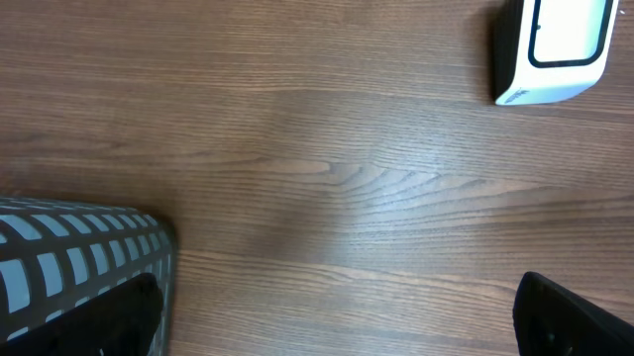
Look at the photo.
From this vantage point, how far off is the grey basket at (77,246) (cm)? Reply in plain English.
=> Estimated at 20.6 cm.
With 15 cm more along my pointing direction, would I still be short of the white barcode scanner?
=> Yes.
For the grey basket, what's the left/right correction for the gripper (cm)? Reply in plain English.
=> It comes to 15.5 cm left.
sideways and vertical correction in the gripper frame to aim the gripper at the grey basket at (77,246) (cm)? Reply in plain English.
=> Move the gripper 15.5 cm left and 5.8 cm down.
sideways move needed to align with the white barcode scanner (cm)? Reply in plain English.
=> Something like 22.9 cm right.
